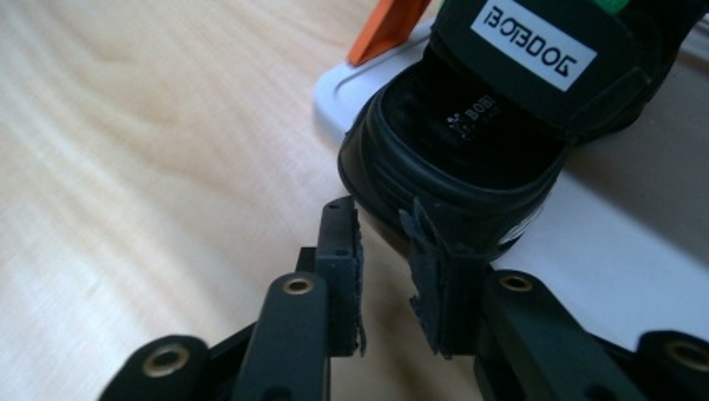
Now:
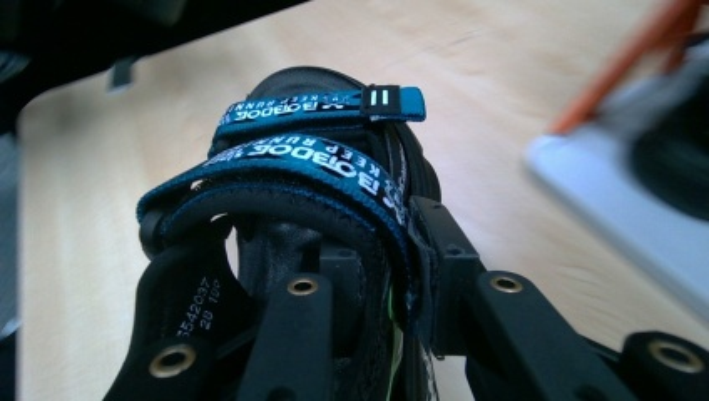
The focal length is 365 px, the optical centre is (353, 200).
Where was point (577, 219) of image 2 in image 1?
hidden
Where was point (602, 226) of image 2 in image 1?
hidden
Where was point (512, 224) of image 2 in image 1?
[278, 188]
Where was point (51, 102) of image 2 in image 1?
out of view
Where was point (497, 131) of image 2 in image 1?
[282, 64]
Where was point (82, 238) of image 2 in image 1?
out of view
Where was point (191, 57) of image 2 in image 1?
out of view
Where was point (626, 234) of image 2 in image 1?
hidden
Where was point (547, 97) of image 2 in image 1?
[353, 23]
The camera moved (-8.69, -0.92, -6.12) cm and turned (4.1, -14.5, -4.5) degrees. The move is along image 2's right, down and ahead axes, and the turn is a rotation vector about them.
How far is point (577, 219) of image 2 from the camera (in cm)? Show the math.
Match in image 1: hidden, so can't triangulate
Depth ≈ 21.4 cm
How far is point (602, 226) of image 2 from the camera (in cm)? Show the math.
Match in image 1: hidden, so can't triangulate
Depth ≈ 20.4 cm
